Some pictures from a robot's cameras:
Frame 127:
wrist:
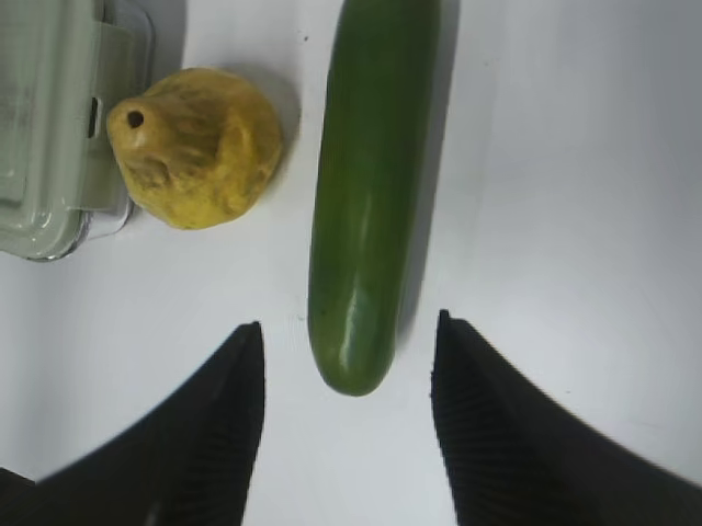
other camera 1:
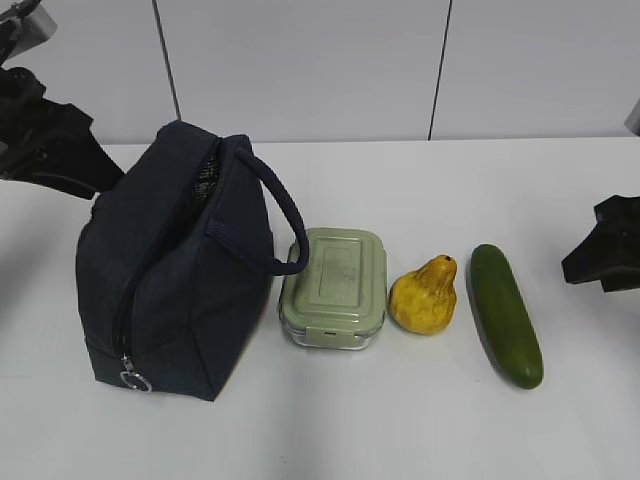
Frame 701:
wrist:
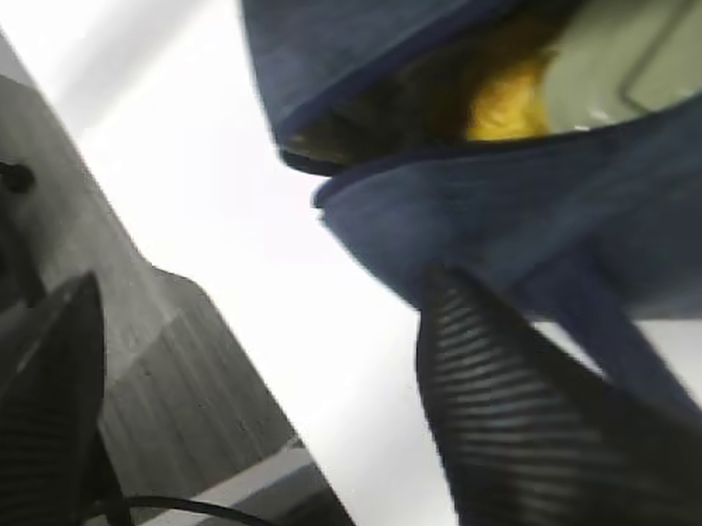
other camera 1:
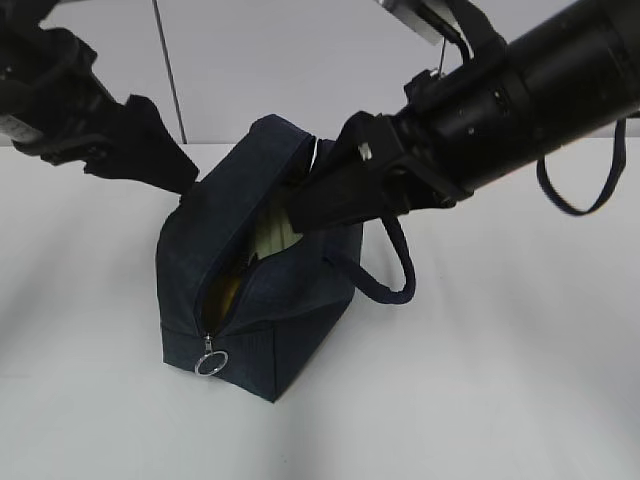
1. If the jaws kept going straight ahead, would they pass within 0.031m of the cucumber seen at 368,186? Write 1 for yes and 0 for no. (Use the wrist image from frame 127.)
1
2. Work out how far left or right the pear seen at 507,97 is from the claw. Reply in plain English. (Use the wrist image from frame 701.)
The off-center distance of the pear seen at 507,97 from the gripper centerline is 0.101m to the right.
